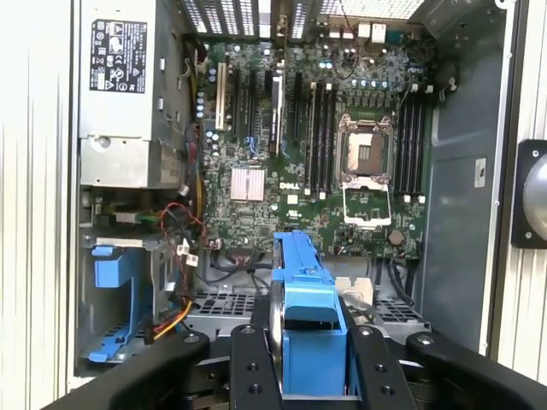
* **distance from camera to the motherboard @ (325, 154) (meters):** 0.45
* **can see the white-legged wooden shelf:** no
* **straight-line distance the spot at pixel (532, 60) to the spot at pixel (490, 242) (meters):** 0.34
